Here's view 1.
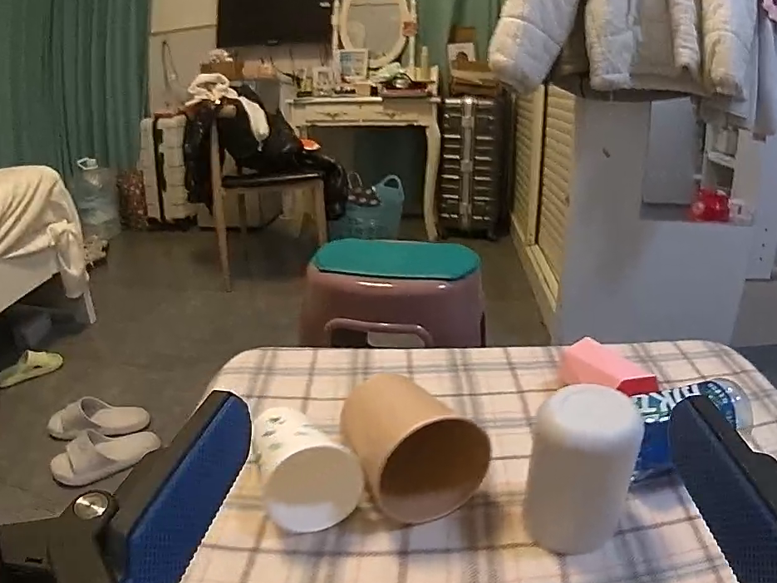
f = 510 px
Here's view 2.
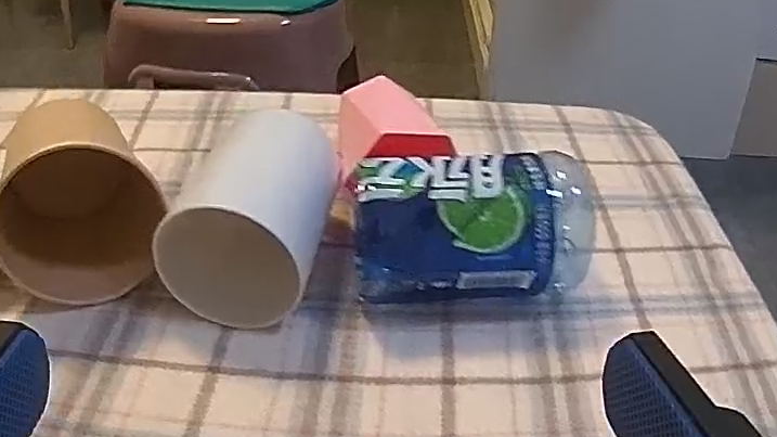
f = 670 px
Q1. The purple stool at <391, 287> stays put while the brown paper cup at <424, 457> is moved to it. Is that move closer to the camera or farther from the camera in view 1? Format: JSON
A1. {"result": "farther"}

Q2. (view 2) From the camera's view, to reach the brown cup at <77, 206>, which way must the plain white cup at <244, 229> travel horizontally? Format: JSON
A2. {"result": "left"}

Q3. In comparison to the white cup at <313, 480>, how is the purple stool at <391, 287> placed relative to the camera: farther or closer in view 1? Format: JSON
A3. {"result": "farther"}

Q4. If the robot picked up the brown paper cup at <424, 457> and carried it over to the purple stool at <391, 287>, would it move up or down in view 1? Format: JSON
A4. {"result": "up"}

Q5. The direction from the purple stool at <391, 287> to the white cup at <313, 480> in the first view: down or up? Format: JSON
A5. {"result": "down"}

